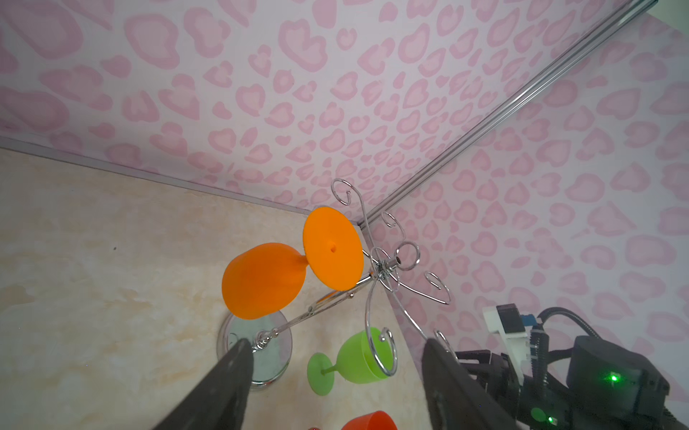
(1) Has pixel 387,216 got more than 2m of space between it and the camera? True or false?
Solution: False
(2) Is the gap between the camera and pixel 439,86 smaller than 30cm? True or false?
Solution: False
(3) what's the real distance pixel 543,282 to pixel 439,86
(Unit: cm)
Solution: Approx. 56.3cm
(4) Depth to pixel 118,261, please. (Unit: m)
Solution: Approx. 0.389m
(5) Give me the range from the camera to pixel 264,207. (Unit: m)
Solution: Approx. 0.682m
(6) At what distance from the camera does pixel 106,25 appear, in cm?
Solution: Approx. 33.2cm
